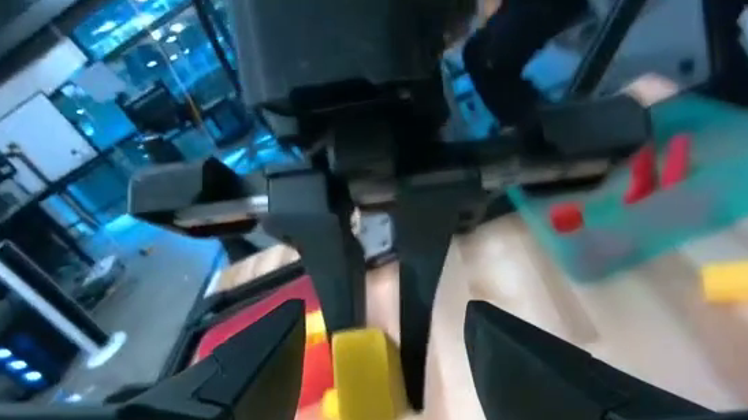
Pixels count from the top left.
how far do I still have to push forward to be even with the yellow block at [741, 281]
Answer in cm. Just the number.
18.3
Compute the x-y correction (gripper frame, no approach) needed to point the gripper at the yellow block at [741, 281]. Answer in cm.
right by 26.3, down by 7.3
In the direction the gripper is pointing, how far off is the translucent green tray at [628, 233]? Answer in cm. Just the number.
23.9
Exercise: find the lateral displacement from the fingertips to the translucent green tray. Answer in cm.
right by 21.3
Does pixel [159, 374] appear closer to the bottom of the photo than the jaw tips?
yes
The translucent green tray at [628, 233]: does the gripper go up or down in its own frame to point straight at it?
down
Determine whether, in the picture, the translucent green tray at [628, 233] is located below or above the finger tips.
above
